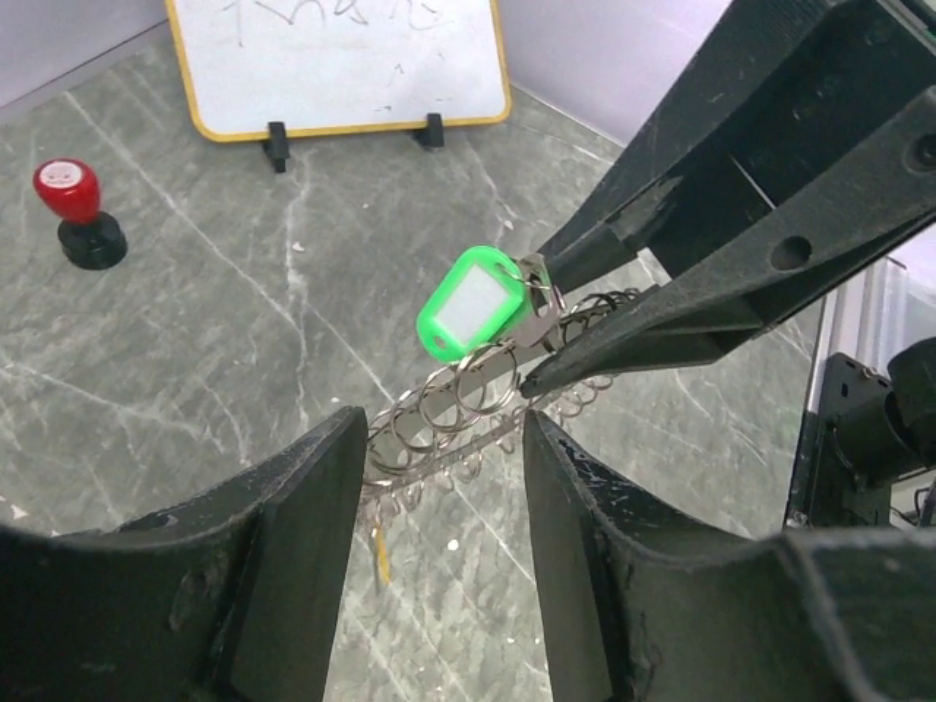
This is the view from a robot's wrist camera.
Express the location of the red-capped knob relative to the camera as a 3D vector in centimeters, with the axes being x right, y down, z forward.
-25.5, -10.9, 36.0
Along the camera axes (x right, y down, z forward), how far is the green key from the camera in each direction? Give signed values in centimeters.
0.5, -1.6, 16.1
